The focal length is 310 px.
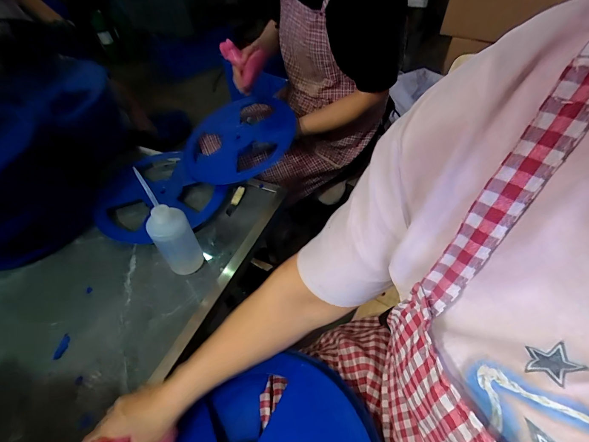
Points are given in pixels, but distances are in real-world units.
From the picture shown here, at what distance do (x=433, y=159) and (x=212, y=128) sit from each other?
815mm

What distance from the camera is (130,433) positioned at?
1.221ft

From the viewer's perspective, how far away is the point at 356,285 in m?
0.281

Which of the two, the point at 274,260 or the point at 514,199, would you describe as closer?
the point at 514,199

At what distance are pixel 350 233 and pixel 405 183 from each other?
66mm

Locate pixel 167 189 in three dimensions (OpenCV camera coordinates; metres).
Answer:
(-0.331, -0.081, 0.801)

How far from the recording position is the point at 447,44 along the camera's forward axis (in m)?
1.668

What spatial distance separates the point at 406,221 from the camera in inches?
9.06

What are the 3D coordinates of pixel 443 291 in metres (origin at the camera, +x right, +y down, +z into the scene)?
(0.102, 0.048, 0.210)

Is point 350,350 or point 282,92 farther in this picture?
point 282,92

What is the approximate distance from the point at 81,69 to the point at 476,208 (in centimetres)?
110.8

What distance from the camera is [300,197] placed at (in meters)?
1.010

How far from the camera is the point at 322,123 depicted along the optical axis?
2.731ft

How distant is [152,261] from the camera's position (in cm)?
67.6

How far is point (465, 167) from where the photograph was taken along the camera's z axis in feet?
0.613

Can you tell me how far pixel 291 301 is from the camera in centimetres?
33.0

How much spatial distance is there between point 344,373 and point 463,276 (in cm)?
28.5

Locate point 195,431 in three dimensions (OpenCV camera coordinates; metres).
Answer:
(-0.126, 0.270, 0.395)

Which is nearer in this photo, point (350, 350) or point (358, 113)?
point (350, 350)

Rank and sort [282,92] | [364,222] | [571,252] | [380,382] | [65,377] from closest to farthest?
[571,252], [364,222], [380,382], [65,377], [282,92]

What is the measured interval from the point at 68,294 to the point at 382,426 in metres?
0.635

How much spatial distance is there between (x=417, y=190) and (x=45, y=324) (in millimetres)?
695

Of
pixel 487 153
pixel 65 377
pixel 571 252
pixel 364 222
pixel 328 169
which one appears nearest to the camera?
pixel 571 252
